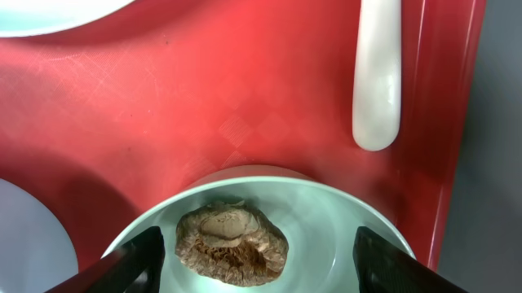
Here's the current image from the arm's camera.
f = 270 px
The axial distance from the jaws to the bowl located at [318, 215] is 0.032 m.
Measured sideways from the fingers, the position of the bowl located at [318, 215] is 0.029 m right.
